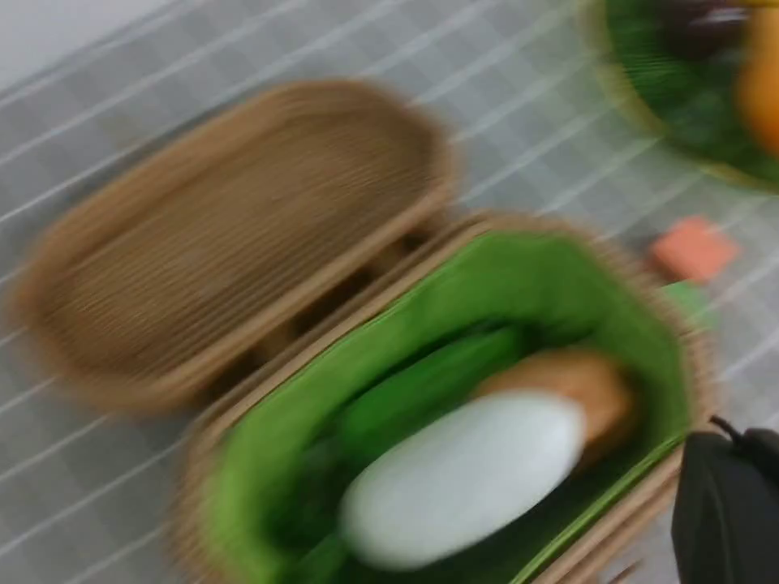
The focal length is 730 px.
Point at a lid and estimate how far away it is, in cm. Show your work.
Position in the image: (243, 221)
Endpoints: (45, 362), (418, 113)
Apparent size = √((418 − 45)² + (362 − 113)²) = 448 px
Physical size ≈ 25.1 cm
Distance = focal length × physical size / apparent size = 730 × 25.1 / 448 = 40.9 cm
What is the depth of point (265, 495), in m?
0.369
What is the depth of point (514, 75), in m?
0.543
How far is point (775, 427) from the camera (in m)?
0.463
